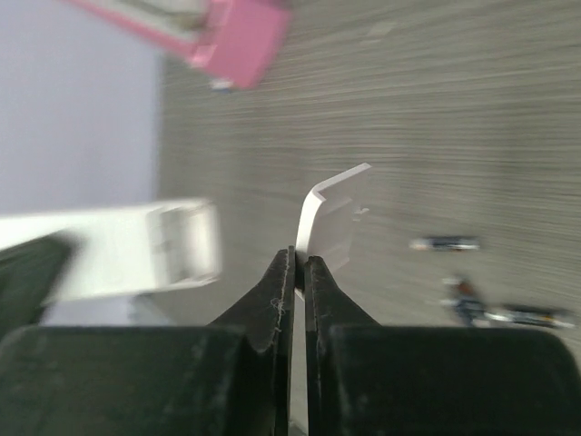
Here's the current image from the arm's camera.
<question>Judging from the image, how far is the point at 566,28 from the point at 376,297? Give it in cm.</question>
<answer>21.8 centimetres</answer>
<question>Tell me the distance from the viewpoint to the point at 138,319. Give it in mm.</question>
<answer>It's roughly 704 millimetres from the lens.</answer>
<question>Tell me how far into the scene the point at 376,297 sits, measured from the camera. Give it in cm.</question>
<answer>Close to 31.7 centimetres.</answer>
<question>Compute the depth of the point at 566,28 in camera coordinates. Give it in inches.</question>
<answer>Its depth is about 8.4 inches.</answer>
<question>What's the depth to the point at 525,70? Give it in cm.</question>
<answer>It's roughly 22.9 centimetres from the lens.</answer>
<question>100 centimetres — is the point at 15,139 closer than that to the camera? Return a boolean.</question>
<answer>true</answer>
